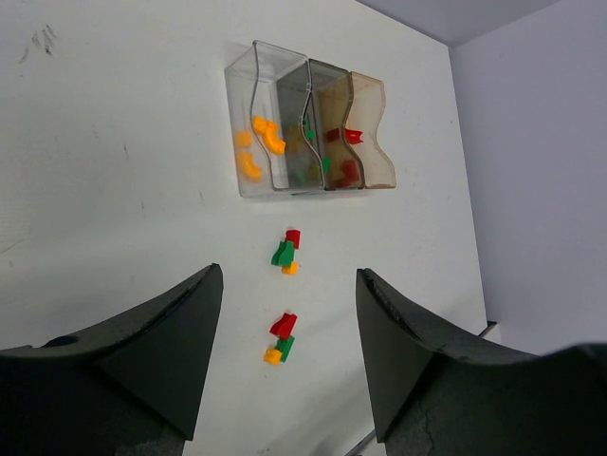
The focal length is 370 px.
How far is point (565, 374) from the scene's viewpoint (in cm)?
3.5

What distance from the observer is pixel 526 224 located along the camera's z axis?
2.842ft

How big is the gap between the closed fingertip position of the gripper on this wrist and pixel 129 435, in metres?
0.084

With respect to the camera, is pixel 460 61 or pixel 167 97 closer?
pixel 167 97

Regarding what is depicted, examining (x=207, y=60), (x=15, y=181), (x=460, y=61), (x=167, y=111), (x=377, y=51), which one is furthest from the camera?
(x=460, y=61)

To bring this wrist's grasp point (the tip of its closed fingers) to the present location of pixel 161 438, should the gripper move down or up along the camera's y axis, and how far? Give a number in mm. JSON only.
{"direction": "down", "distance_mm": 32}

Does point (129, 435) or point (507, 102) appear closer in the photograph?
point (129, 435)

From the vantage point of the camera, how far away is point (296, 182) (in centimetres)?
47.4

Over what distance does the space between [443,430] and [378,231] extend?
57.1 centimetres

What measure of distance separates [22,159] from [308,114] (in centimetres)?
34.6

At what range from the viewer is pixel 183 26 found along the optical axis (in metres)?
0.399

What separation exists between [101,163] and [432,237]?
61.9cm

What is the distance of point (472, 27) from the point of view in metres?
0.822

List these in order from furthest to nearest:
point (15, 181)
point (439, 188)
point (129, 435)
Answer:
1. point (439, 188)
2. point (15, 181)
3. point (129, 435)

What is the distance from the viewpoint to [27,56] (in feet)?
0.977

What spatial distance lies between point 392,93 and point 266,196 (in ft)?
1.247

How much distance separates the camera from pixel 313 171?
17.54 inches

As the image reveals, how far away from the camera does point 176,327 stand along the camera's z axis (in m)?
0.096

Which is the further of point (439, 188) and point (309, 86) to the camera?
point (439, 188)

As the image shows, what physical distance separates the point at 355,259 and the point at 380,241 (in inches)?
3.07

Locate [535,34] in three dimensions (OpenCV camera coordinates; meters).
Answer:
(0.507, -0.425, 0.798)

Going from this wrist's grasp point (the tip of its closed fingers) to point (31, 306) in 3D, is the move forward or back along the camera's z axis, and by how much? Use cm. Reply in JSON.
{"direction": "forward", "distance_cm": 13.8}

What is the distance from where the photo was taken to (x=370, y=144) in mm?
572

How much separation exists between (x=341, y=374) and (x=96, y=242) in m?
0.372

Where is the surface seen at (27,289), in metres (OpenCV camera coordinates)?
(-0.214, 0.046, 0.286)

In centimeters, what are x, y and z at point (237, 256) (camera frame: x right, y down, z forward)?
(-7.4, 3.0, 42.4)

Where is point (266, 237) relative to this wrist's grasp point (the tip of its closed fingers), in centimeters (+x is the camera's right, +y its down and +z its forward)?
(-3.7, -0.8, 30.7)
